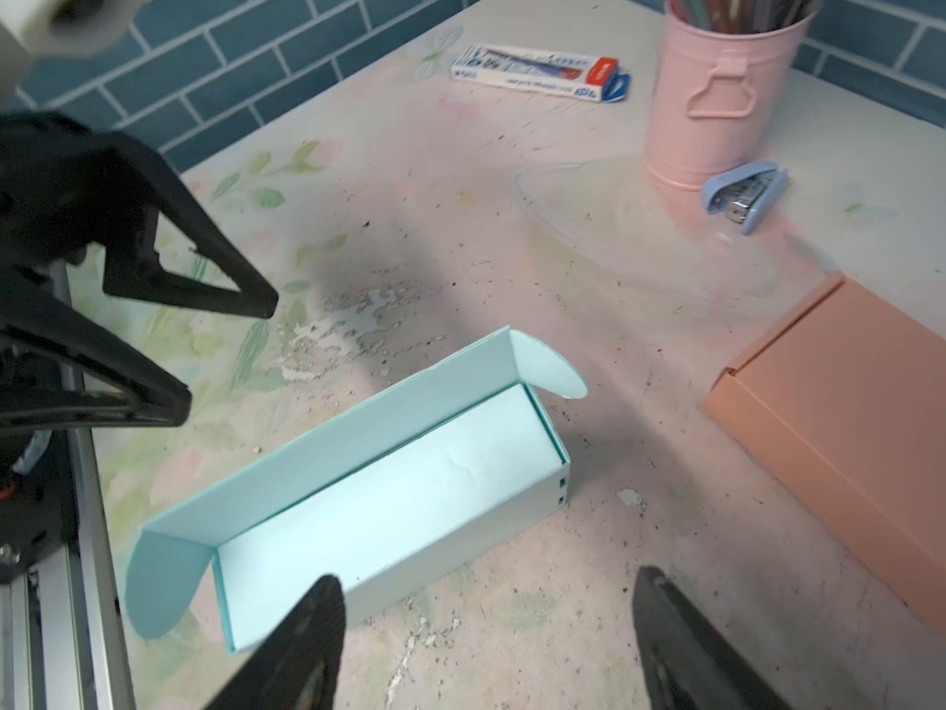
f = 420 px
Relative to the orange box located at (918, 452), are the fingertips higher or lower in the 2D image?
Lower

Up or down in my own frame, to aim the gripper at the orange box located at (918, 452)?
Down

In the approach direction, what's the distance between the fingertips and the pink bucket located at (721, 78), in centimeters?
27.4 centimeters

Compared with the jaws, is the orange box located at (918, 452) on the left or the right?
Right

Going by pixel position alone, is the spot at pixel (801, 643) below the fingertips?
Yep

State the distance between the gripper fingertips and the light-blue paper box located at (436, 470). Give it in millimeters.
87 millimeters

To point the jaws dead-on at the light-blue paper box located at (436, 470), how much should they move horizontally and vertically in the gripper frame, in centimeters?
Left: 1.7 centimeters, then down: 3.5 centimeters

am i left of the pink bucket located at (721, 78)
Yep

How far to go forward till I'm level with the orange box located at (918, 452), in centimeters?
10.3 centimeters

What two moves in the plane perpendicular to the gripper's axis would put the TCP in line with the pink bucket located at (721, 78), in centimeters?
Right: 16.6 centimeters, then up: 11.3 centimeters

